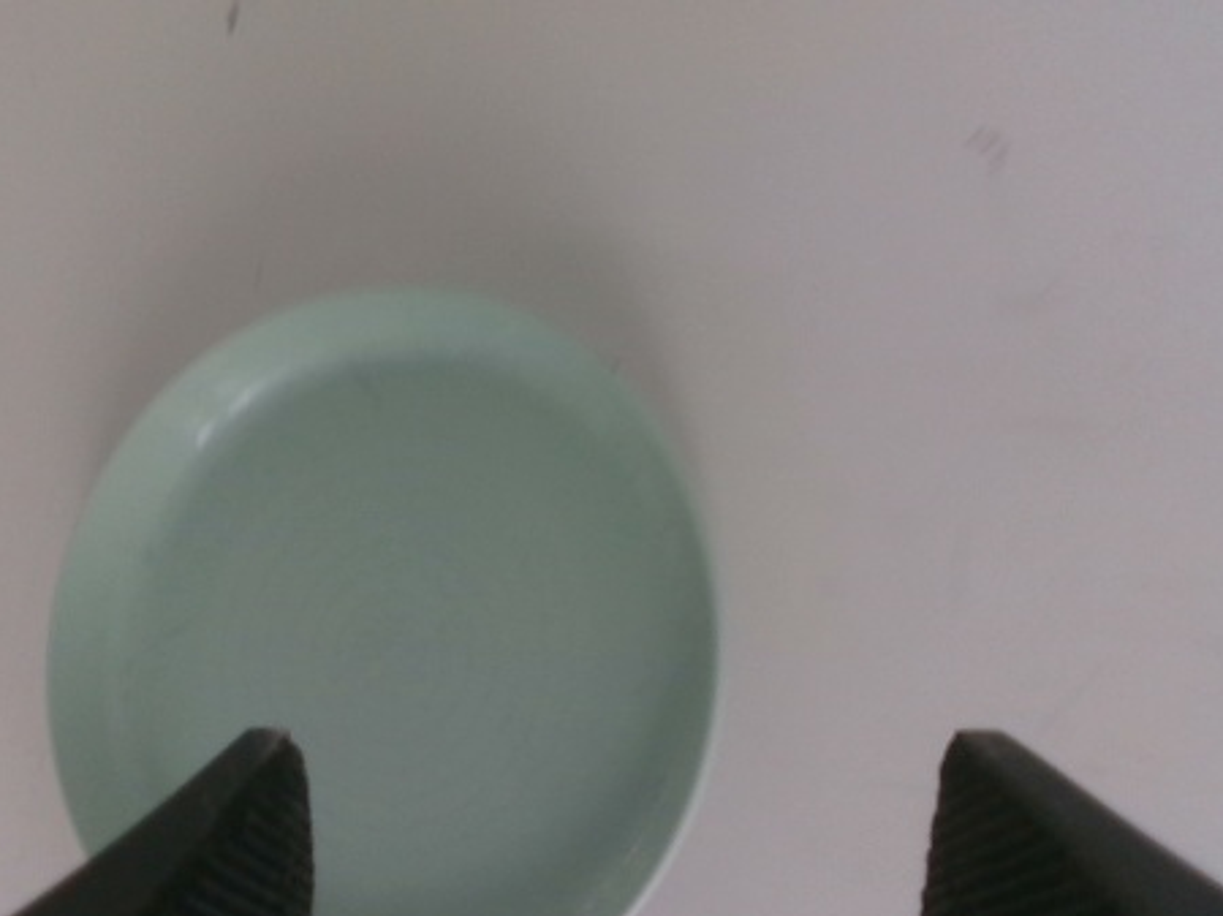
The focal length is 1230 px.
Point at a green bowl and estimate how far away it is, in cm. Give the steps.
Pixel: (387, 626)
Edge pixels: (50, 633), (716, 633)
Size in the image = 716 − 50 = 666 px
Real size ≈ 18.0 cm
Distance = focal length × real size / size in the image = 1230 × 18.0 / 666 = 33.2 cm
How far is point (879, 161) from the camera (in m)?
0.311
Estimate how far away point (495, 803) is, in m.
0.308
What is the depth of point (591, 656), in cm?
31.1
